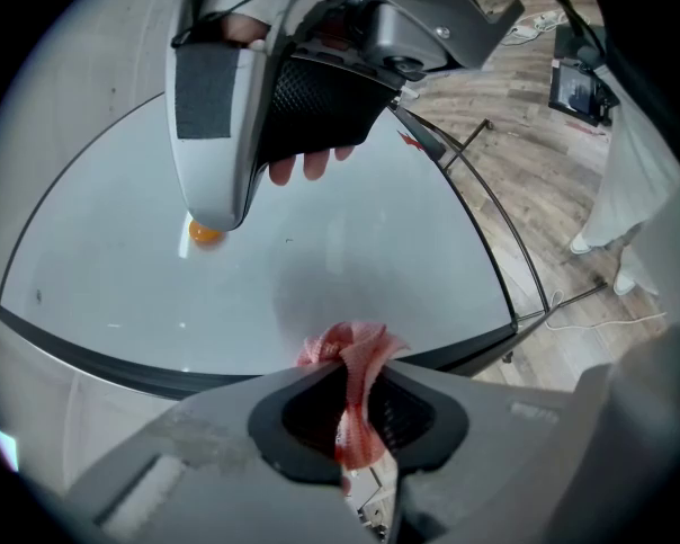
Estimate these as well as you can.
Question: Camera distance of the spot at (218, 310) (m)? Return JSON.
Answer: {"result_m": 0.121}

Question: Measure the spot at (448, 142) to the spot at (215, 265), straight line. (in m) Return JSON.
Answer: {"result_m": 1.387}

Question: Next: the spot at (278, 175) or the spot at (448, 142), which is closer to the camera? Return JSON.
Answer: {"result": "spot at (278, 175)"}

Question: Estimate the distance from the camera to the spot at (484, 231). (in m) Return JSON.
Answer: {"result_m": 0.913}

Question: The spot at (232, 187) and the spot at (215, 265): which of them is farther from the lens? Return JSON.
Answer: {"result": "spot at (215, 265)"}

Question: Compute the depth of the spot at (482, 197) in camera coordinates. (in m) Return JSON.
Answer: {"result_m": 0.924}

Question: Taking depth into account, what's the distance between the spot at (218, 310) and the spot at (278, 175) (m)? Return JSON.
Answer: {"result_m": 0.112}

